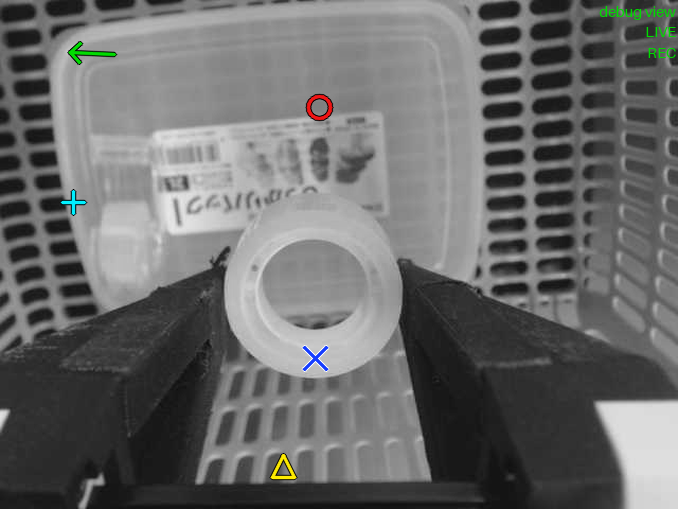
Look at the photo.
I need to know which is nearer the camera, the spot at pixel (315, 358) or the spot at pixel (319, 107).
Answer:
spot at pixel (315, 358)
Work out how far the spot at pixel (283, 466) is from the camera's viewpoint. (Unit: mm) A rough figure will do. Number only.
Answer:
351
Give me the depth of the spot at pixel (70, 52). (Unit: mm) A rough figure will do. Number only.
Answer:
321
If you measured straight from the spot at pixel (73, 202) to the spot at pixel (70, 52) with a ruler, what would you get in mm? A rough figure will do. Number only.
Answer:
73
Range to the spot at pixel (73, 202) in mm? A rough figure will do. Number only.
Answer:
338
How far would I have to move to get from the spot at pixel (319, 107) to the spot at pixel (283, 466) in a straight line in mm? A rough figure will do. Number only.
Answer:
184
